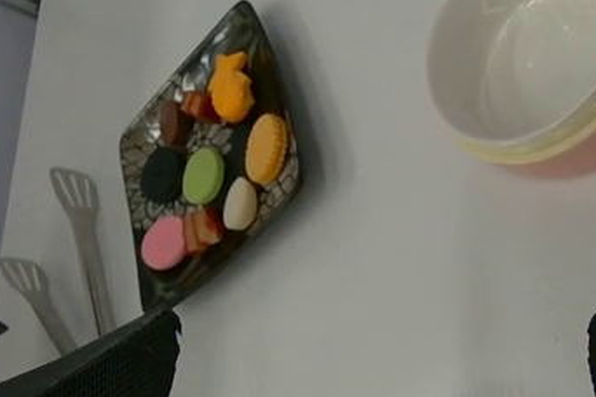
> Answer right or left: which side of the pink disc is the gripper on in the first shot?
right
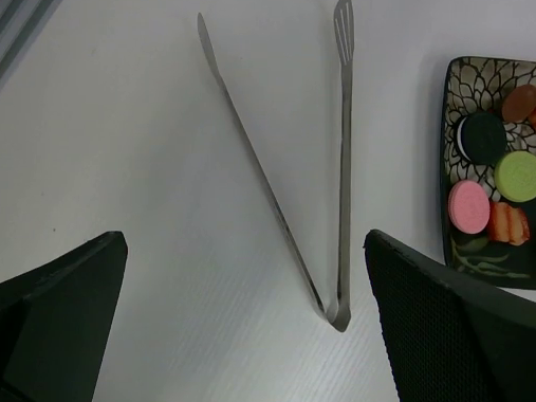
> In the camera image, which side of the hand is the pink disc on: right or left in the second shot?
right
